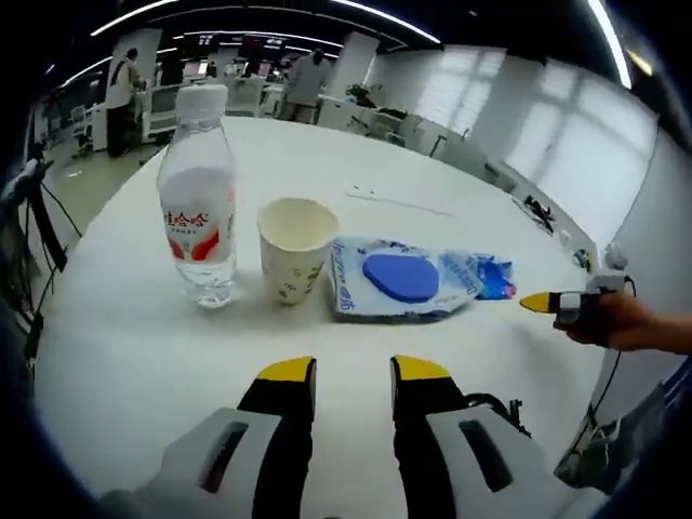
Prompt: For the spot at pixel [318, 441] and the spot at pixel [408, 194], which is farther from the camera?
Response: The spot at pixel [408, 194].

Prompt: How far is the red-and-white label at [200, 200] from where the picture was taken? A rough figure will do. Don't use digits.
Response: Eleven centimetres.

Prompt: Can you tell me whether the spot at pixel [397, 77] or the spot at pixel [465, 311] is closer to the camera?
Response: The spot at pixel [465, 311].

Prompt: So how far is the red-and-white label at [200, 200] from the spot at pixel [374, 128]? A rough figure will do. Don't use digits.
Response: Three hundred fifty-five centimetres.

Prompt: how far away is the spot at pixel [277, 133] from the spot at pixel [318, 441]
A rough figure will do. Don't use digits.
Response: Seventy-six centimetres.

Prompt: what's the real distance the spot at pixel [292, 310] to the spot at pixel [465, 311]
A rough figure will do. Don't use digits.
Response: Twenty-three centimetres.

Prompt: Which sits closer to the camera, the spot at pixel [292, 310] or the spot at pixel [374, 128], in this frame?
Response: The spot at pixel [292, 310].

